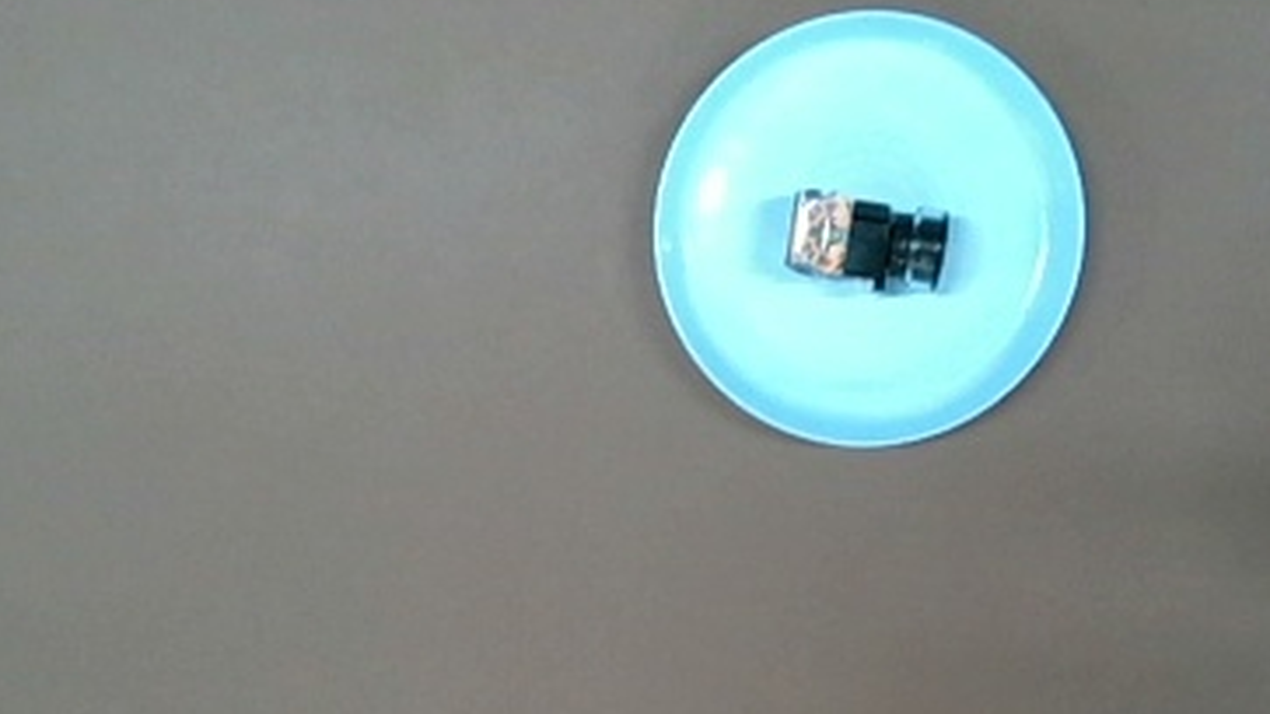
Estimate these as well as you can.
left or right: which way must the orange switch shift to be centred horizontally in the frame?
left
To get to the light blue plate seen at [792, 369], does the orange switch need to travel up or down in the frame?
down
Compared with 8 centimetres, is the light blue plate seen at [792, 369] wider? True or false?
True.
